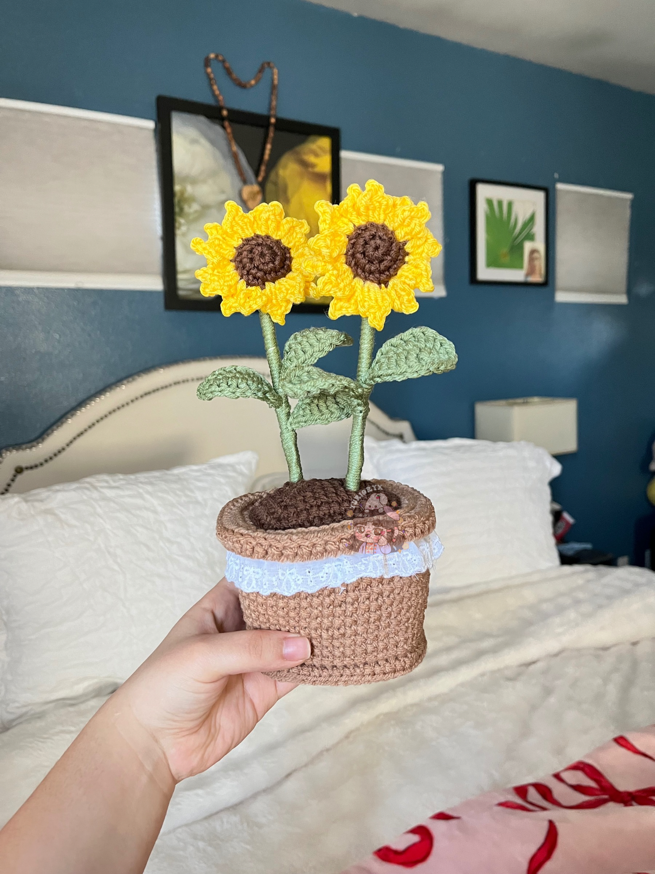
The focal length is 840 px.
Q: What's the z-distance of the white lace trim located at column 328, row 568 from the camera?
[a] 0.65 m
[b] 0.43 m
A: [b]
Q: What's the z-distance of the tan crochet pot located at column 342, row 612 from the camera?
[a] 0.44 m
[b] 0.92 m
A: [a]
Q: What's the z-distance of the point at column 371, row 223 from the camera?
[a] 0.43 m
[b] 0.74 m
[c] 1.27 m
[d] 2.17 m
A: [a]
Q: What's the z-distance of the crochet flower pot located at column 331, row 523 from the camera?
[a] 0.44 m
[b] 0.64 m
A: [a]
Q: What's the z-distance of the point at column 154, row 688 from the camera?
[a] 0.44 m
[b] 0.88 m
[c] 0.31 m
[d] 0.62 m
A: [a]
